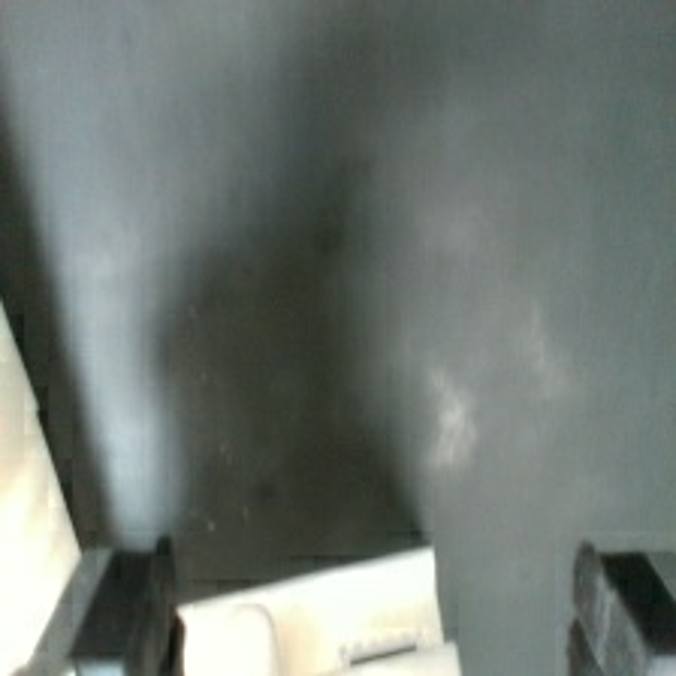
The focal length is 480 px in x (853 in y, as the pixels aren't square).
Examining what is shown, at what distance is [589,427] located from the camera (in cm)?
14.9

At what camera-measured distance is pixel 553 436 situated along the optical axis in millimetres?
149

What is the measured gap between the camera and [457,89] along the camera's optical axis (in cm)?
11.9

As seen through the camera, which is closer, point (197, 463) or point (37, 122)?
point (37, 122)

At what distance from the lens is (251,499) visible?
0.503ft

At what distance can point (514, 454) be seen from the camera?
0.151 m

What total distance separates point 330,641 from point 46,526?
8.9 cm

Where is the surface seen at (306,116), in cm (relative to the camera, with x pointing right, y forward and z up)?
(-0.9, 11.9, 3.0)

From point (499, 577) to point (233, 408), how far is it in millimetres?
96

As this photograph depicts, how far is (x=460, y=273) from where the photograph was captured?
0.133m

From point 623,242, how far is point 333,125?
0.082 m

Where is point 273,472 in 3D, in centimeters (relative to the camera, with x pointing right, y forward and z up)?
(-2.2, 15.0, -2.5)

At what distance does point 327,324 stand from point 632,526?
0.112 metres

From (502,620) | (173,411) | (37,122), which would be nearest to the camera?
(37,122)

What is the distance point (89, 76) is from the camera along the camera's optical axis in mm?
115

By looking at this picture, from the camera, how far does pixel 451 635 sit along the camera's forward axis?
17.3cm

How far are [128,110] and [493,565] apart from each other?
0.137m

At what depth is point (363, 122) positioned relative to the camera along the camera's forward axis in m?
0.120

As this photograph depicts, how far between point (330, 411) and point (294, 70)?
58mm

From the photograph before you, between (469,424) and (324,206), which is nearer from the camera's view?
(324,206)

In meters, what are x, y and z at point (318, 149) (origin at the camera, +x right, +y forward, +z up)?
(-0.006, 0.122, 0.026)

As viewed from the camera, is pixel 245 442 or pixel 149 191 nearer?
pixel 149 191

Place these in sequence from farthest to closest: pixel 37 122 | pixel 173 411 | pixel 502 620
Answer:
pixel 502 620
pixel 173 411
pixel 37 122
